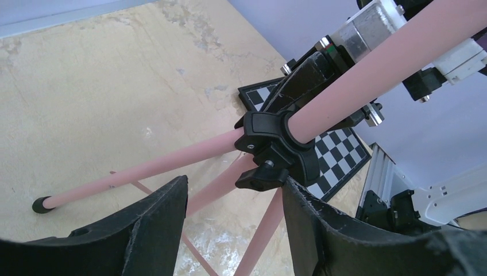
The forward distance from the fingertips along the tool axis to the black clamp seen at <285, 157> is 1.1 centimeters.
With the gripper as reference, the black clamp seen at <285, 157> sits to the right.
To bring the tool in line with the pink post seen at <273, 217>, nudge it right.
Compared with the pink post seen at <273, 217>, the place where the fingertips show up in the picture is higher.
